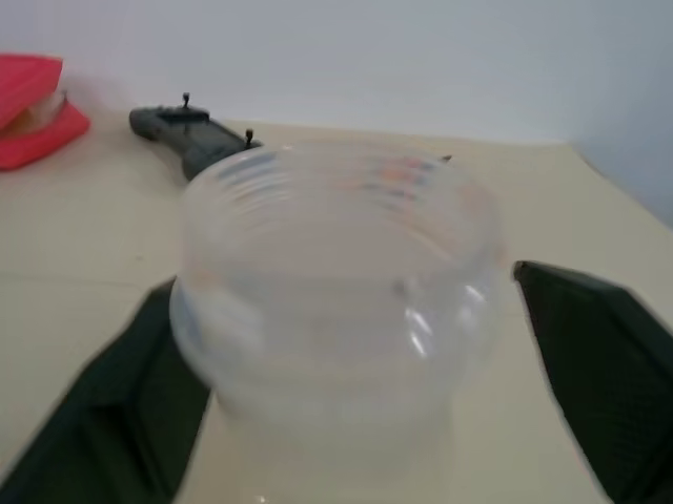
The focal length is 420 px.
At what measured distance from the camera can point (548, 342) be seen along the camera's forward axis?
3.31 inches

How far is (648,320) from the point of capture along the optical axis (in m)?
0.069

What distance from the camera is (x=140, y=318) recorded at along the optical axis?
7.0 cm

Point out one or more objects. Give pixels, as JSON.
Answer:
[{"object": "larger clear wide-necked container", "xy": [337, 284]}]

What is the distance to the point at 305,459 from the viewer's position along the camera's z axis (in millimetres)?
199

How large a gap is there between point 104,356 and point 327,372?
0.143 metres

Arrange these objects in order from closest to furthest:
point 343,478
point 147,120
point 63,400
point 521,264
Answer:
point 63,400 → point 521,264 → point 343,478 → point 147,120

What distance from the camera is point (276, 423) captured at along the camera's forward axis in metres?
0.202

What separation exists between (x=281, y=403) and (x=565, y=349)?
0.130m

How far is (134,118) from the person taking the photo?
56.4cm

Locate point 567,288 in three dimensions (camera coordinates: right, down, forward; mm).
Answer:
(47, 8, 81)

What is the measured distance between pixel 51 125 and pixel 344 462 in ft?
1.696

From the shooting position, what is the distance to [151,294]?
0.077 metres

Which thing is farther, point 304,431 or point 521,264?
point 304,431

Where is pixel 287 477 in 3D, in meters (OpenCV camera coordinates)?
(-0.020, 0.108, 0.193)

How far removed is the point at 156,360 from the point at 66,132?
56.9 cm

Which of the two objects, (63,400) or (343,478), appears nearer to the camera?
(63,400)

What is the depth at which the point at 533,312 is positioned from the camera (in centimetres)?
9.1
